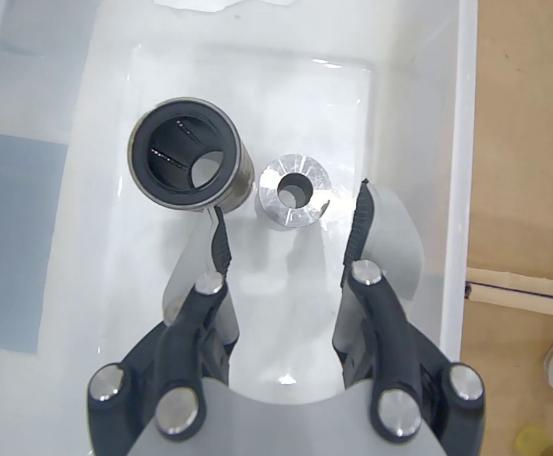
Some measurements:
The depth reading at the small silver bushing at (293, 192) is 6.3 inches.
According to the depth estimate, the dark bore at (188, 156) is 6.8 inches from the camera.
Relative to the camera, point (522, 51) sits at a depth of 7.5 inches.
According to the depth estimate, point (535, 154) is 7.6 inches from the camera.
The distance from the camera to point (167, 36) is 7.8 inches.
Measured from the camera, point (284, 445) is 2.2 inches away.
